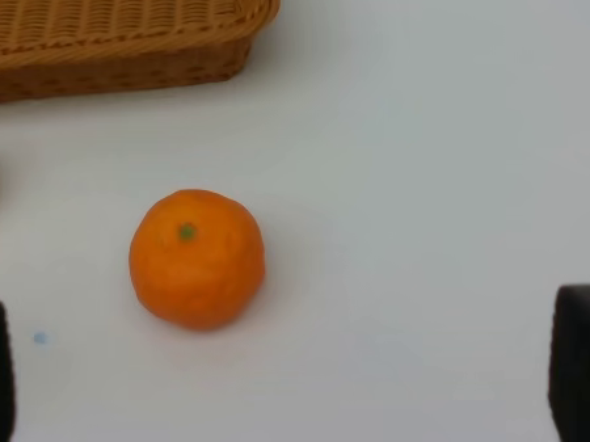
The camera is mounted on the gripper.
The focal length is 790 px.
Q1. In this image, how far are the gripper's fingertips from the orange at [197, 264]?
A. 91.9 cm
B. 41.4 cm
C. 61.7 cm
D. 27.8 cm
A1. D

